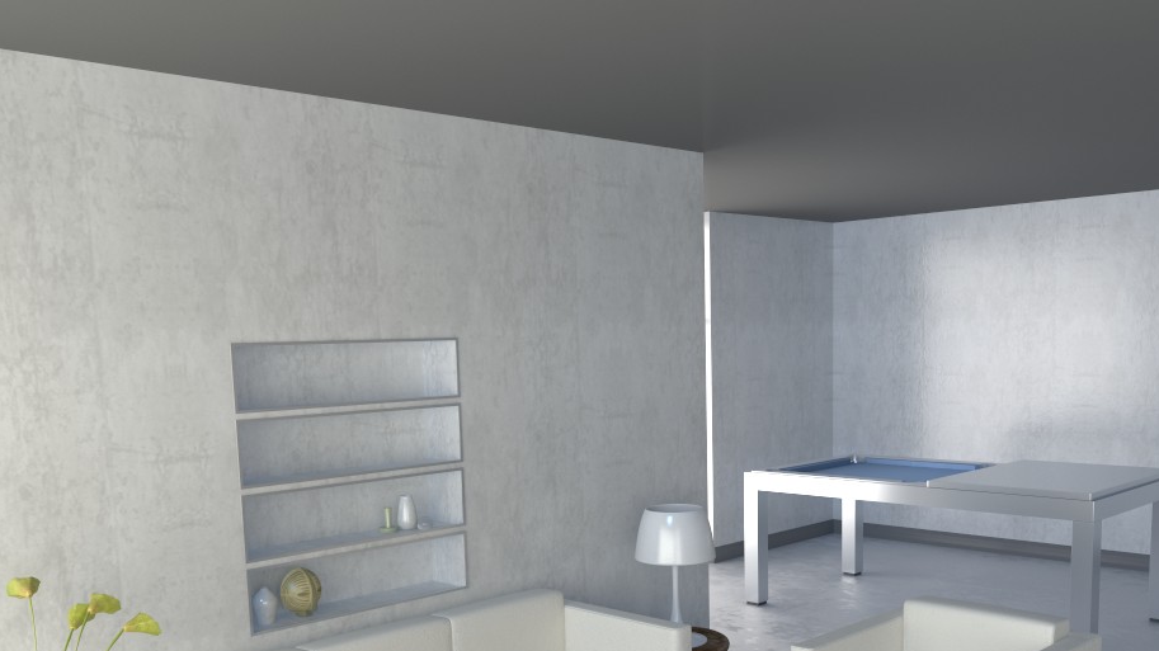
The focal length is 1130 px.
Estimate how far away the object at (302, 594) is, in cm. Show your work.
Opposite edges: (300, 566), (300, 615)
Physical size ≈ 17.7 cm
Size in pixels = 615 − 566 = 49 px
Depth = focal length × physical size / size in pixels = 1130 × 17.7 / 49 = 408.2 cm
